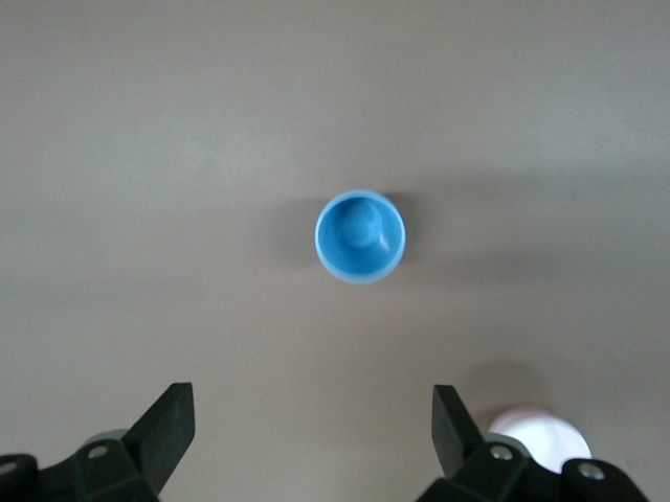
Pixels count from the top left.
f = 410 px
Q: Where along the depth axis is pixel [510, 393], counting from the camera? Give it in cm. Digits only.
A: 50.8
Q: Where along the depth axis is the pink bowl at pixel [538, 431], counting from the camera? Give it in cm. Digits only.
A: 48.8
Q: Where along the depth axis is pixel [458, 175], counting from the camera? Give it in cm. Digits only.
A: 45.5
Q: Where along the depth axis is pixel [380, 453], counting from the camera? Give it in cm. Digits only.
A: 53.2
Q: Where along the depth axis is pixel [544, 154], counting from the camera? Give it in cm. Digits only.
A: 44.7
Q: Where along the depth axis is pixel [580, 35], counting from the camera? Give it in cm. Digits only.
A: 42.0
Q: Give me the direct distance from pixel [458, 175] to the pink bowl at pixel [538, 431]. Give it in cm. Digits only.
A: 32.5
